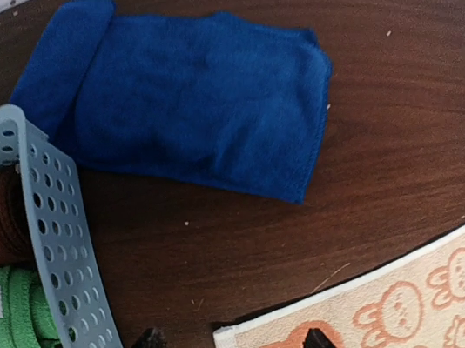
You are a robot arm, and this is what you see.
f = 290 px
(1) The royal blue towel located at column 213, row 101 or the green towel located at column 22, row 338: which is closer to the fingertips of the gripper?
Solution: green towel
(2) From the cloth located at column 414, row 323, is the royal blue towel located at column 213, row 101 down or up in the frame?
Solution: up
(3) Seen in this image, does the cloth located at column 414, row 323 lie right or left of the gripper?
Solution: right
